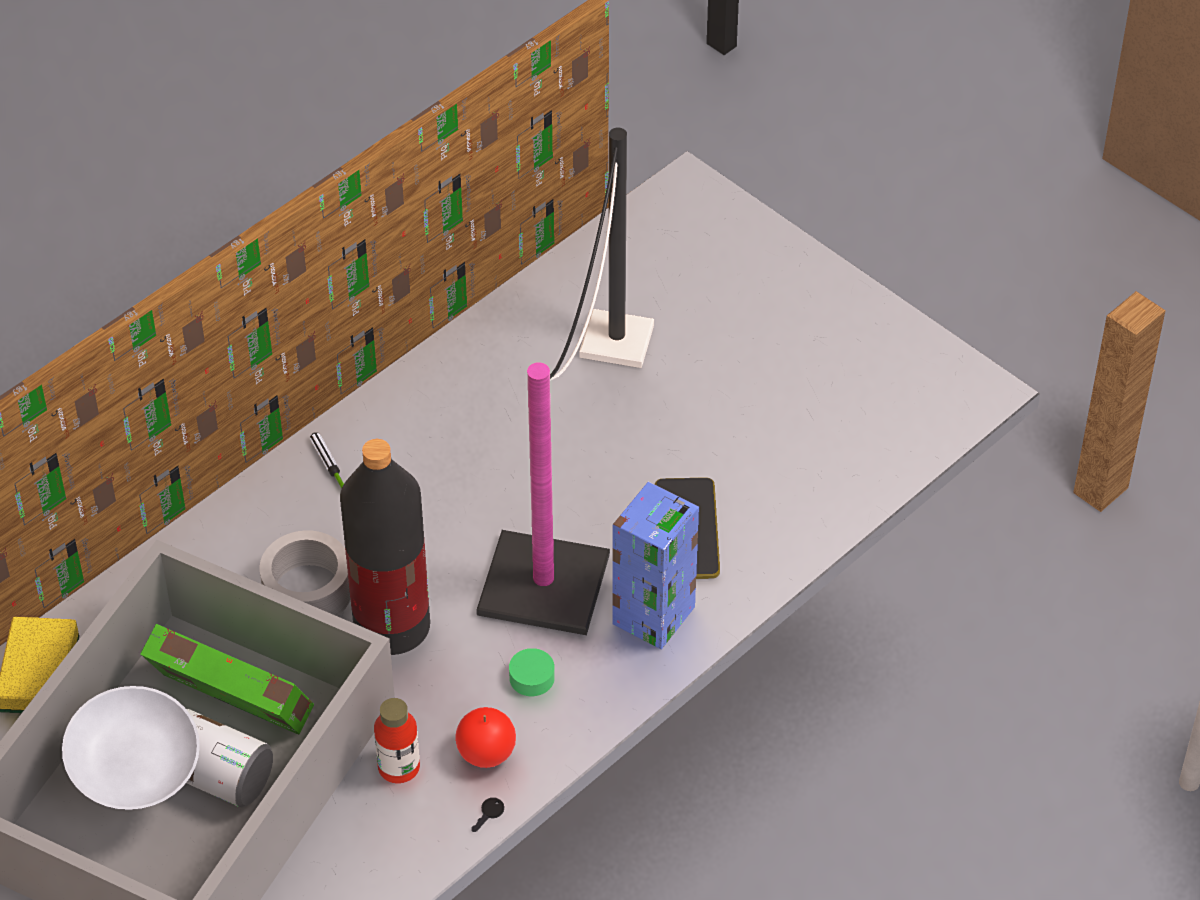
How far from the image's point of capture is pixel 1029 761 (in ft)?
13.721

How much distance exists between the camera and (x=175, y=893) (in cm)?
323.6

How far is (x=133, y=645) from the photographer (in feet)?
11.178

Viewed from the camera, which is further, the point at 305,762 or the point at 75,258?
the point at 75,258

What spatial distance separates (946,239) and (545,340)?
4.114 ft

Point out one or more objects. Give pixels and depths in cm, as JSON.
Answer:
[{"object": "sponge", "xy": [33, 658], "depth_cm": 340.1}, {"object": "cylinder", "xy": [531, 672], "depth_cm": 339.9}]

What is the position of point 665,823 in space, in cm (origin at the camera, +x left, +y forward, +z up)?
(-8.9, 411.8, -50.7)

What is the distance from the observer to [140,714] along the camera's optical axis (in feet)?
10.784

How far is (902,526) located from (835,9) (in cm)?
112.6

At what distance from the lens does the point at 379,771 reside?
3334 mm

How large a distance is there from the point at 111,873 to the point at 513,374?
2.919 feet

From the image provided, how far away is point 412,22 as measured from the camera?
202.74 inches

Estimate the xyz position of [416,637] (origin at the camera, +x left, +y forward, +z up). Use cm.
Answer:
(20.8, 343.5, -21.2)

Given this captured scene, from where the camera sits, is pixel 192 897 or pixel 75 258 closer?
pixel 192 897

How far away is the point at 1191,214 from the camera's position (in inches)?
190.86

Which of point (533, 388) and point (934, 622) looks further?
point (934, 622)

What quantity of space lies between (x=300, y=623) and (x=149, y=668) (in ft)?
0.665

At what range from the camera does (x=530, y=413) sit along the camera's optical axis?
325.8 centimetres
